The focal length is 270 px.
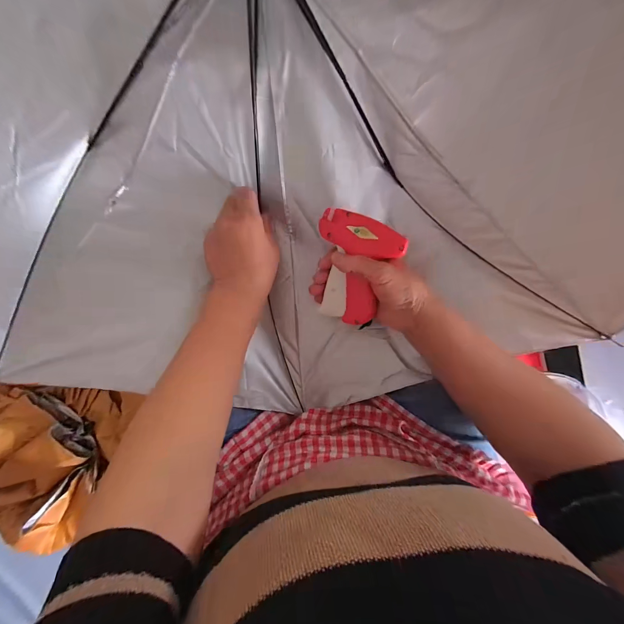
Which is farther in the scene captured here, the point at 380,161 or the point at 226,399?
the point at 380,161

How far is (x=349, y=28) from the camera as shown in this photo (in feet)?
0.820

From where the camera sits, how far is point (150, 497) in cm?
20.6

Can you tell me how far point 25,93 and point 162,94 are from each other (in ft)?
0.409

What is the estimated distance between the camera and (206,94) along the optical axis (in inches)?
10.67

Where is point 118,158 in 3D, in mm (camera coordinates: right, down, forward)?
(-215, -171, 298)

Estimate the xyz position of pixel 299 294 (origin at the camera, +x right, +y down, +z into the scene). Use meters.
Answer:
(-0.017, -0.023, 0.367)

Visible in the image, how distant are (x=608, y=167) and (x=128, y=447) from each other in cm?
48.6

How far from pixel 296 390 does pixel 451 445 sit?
19.6 centimetres

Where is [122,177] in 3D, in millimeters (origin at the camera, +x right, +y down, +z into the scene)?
(-217, -154, 308)

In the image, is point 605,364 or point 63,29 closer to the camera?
point 63,29

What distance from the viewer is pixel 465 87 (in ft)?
0.873

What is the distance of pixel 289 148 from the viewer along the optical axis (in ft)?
0.976

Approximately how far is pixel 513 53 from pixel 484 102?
38 mm

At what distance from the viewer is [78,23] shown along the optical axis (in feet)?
0.827

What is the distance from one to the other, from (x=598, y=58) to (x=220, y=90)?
34.3 centimetres

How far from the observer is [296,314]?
368mm

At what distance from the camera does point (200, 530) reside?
228 millimetres

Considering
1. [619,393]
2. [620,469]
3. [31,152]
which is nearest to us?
[620,469]

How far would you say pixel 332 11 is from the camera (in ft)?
0.803

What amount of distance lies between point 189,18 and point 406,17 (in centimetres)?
19.4

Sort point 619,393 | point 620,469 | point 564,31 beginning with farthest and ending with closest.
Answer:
point 619,393 → point 564,31 → point 620,469

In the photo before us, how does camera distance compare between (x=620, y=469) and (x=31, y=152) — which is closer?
(x=620, y=469)
